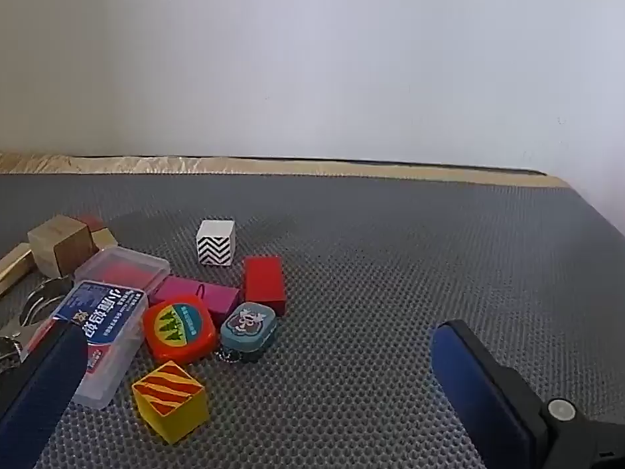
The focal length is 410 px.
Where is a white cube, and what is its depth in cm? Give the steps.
Location: (215, 240)
Opposite edges: (215, 220), (215, 265)
Span in pixels = 265 - 220 = 45 px
Real span: about 4.3 cm
Depth = focal length * real span / span in pixels = 410 * 4.3 / 45 = 39.2 cm
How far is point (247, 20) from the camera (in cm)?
52.7
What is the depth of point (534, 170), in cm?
59.7
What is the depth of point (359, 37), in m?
0.53
